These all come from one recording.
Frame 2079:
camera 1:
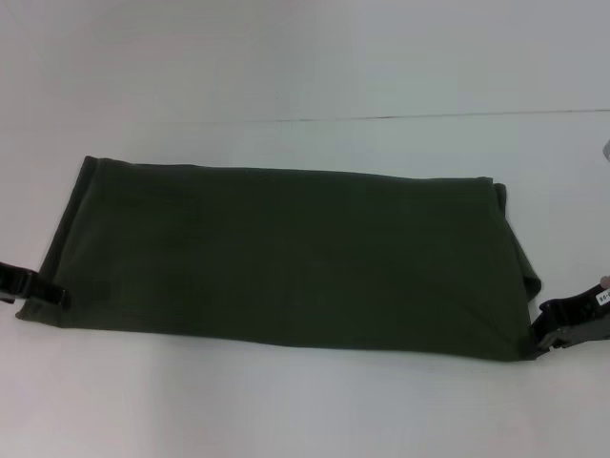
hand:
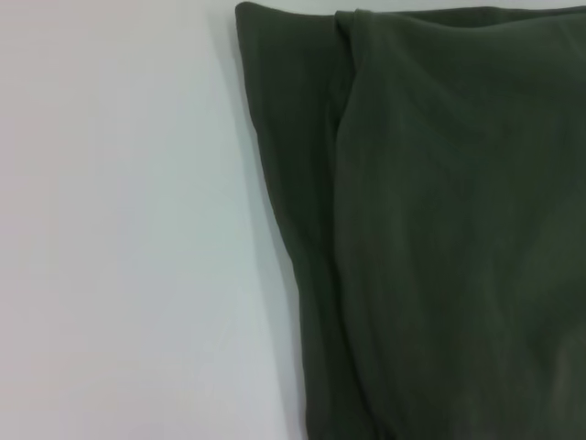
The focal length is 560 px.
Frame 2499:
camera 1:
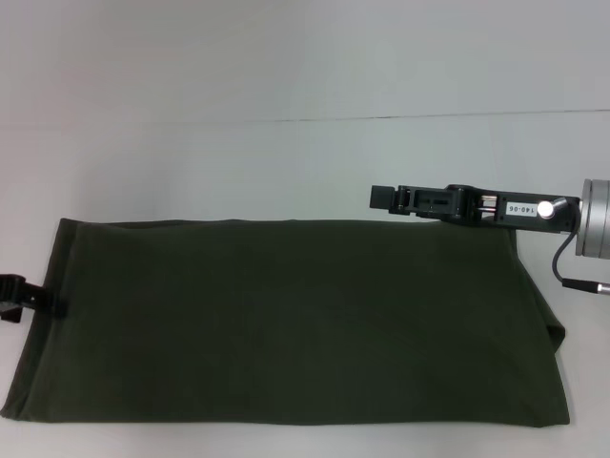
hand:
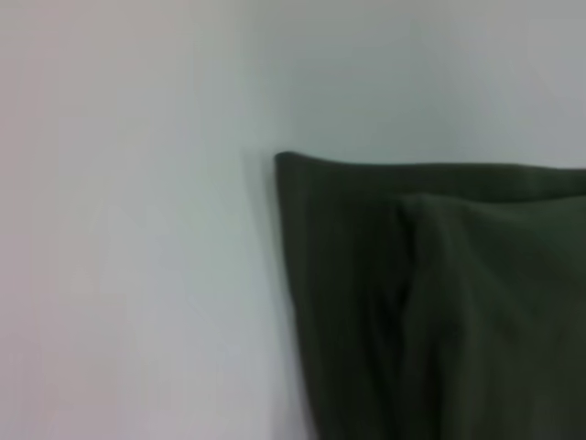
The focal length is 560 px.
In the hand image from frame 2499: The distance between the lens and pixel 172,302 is 201 millimetres.
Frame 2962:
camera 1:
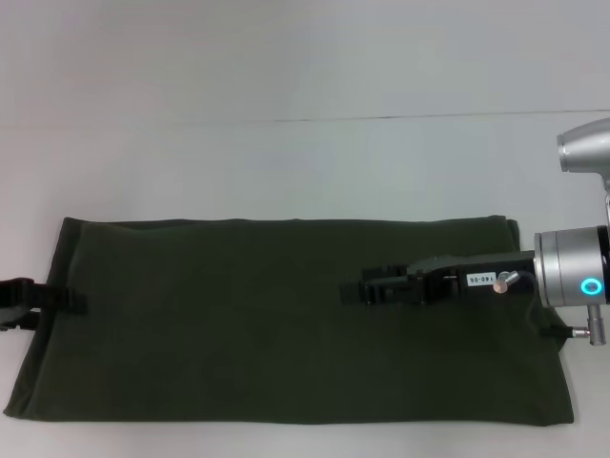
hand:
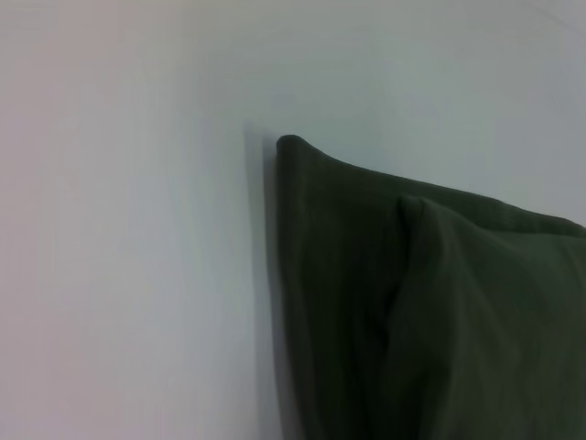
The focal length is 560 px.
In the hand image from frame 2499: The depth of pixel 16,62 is 208 millimetres.
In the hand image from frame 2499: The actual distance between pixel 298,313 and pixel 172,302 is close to 49 millimetres.
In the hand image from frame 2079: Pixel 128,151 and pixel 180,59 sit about 52 millimetres from each other.
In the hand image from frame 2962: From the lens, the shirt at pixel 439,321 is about 194 millimetres away.
